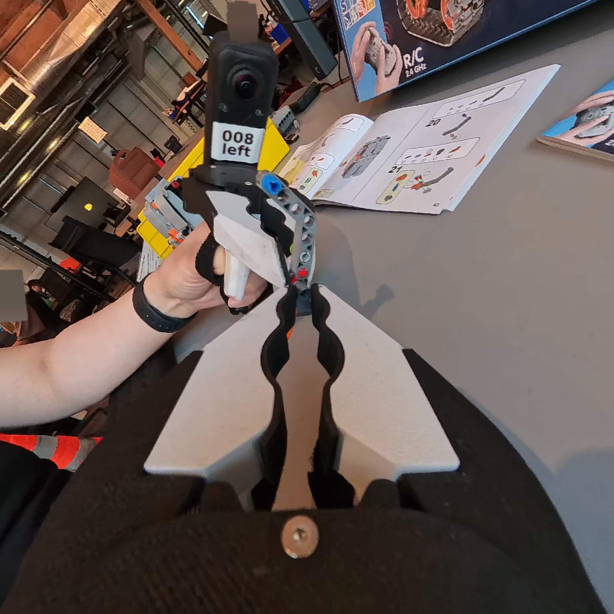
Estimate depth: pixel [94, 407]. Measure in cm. About 235.4 cm.
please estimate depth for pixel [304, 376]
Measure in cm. Estimated at 20.4 cm.
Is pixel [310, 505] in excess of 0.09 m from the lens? yes
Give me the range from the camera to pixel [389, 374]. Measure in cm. Around 8.6 cm.
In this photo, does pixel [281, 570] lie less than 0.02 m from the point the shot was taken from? no
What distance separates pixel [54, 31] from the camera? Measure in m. Around 4.764 m.
